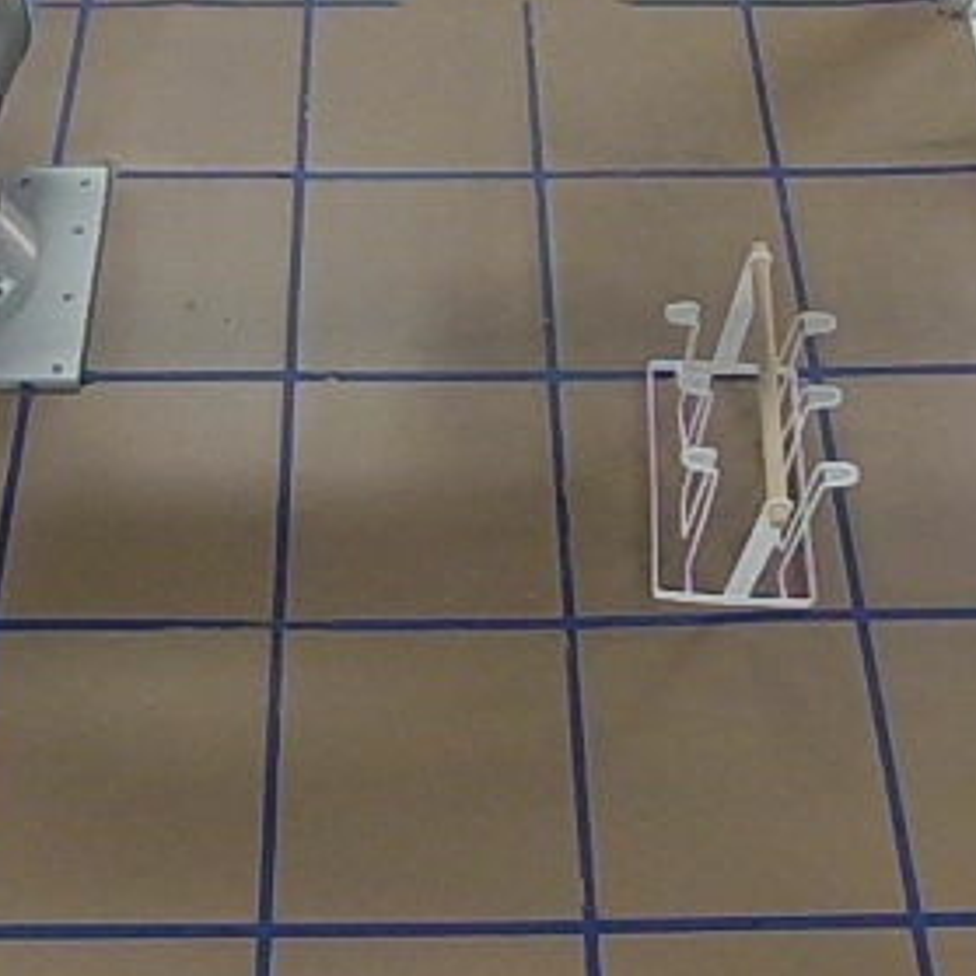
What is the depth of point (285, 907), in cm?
95.3
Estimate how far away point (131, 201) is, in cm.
128.1
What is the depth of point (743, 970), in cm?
92.9
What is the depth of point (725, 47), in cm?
138.6
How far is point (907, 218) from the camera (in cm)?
126.3
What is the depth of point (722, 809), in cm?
98.3
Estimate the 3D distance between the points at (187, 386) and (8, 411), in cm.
16.1
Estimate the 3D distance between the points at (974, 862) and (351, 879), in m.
0.464
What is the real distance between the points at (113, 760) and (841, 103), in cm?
96.6
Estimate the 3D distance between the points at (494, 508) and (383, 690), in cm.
18.8
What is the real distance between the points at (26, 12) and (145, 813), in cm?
70.3
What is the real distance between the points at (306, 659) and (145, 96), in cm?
64.4
